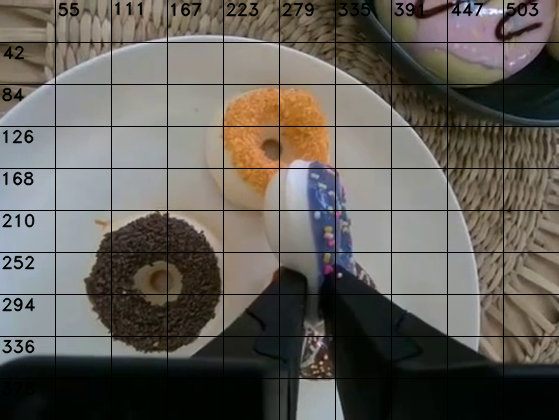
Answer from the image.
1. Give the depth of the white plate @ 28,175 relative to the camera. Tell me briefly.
12.1 cm, roughly.
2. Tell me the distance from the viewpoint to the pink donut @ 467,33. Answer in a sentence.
I'd estimate 15.5 cm.
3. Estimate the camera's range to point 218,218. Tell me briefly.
Depth: 14.6 cm.
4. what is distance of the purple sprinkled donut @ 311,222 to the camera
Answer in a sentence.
I'd estimate 9.6 cm.
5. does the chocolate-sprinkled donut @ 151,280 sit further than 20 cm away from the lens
No.
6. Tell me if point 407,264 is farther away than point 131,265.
Yes.
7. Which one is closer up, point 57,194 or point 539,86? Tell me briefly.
Looks like point 57,194.
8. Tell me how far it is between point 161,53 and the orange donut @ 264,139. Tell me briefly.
About 4.7 cm apart.
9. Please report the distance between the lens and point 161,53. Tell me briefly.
13.2 cm from the camera.
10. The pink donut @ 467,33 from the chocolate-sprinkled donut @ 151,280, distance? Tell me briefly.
Looks like 15.5 cm.
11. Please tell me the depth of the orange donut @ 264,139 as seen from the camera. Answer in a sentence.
It's roughly 13.9 cm from the lens.
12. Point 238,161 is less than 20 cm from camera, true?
Yes.
